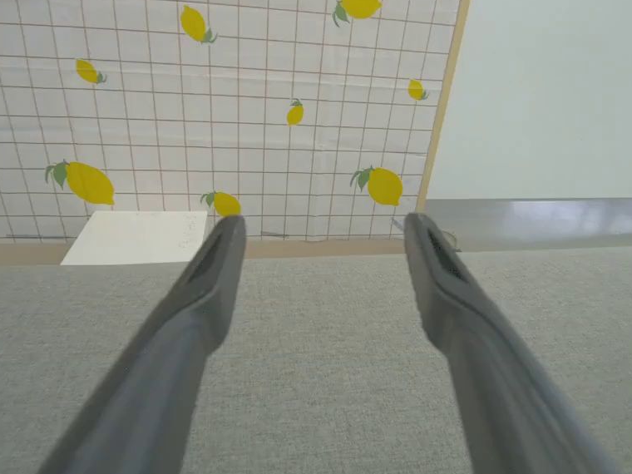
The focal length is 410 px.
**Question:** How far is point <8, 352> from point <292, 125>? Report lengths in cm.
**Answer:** 61.5 cm

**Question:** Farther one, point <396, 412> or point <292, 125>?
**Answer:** point <292, 125>

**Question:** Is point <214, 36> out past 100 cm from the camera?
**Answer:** nope

